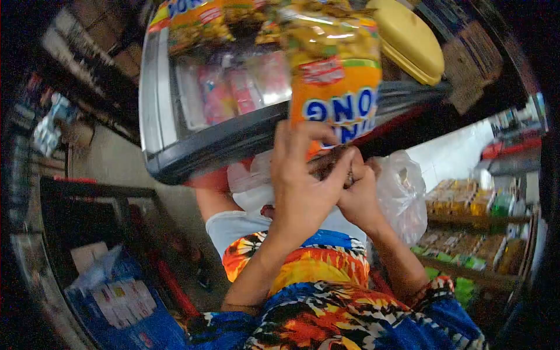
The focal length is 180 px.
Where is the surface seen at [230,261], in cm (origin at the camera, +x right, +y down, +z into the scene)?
(-12.4, 21.4, 40.8)

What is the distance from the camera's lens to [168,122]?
0.644 ft

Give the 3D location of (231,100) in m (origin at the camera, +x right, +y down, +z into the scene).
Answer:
(-0.100, -0.159, 0.339)

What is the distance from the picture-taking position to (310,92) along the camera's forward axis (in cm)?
12.7

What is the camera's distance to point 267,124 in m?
0.185

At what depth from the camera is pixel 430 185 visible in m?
1.207

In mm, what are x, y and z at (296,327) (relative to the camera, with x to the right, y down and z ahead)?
(19, 172, 151)

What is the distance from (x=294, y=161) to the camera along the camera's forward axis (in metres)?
0.147

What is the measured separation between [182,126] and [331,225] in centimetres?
39.7

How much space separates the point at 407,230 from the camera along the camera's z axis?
1.465 ft

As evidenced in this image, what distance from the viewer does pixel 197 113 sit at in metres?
0.281

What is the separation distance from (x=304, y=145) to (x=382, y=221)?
166 millimetres

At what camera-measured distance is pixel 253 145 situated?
7.46 inches

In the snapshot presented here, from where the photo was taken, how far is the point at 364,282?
343 mm
